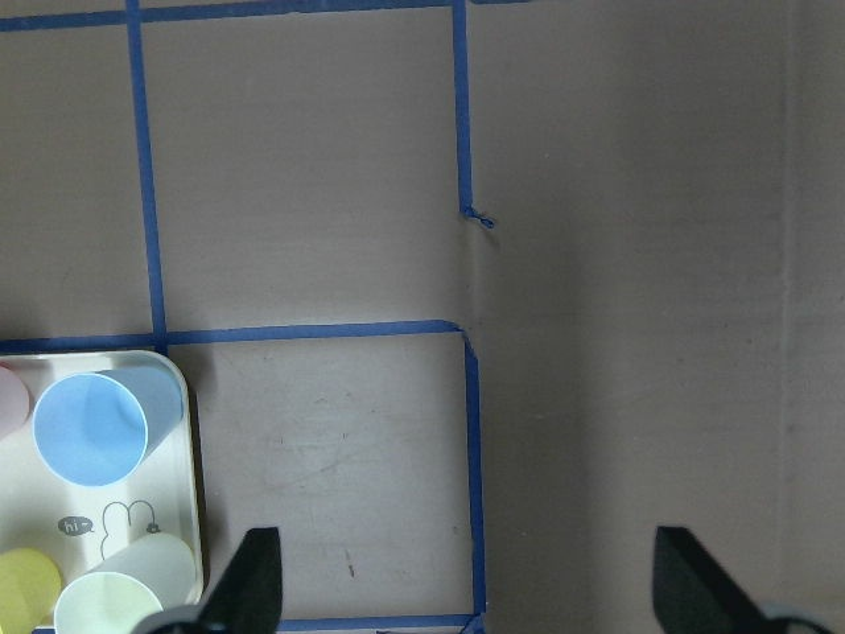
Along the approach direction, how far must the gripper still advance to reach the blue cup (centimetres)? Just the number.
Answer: 28.1
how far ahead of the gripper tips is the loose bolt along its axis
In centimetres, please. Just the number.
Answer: Loose bolt not found.
